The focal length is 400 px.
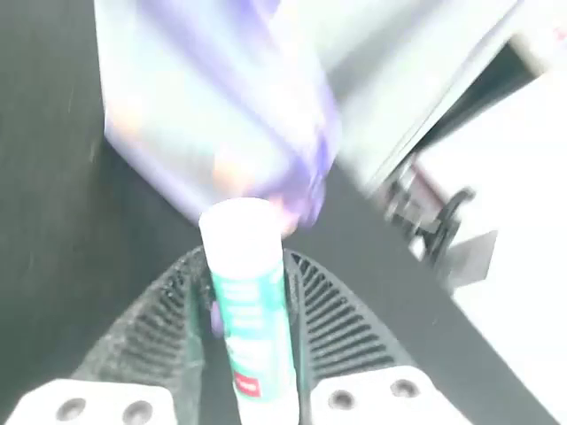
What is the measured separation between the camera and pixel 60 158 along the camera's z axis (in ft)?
1.025

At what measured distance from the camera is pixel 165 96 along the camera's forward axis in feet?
0.656

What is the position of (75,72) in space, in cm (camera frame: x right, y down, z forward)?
(-17.8, -11.8, 35.6)

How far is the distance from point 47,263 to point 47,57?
18.9 centimetres

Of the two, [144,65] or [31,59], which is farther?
[31,59]

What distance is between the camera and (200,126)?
0.659 ft

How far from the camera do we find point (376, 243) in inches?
17.27

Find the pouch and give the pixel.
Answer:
[205,115]

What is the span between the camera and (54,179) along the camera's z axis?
0.303 meters

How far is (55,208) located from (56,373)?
0.114 meters

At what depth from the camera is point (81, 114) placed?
0.338m

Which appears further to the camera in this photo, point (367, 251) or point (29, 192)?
point (367, 251)

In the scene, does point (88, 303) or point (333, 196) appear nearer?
point (88, 303)

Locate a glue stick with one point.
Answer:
(255,328)

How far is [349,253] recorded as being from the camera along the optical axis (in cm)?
41.2

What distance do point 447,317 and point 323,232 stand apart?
0.554ft

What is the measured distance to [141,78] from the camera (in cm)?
20.0

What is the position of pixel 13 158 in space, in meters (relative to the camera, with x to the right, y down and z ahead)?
(-0.194, -0.035, 0.295)

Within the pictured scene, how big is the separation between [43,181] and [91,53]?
0.145 metres
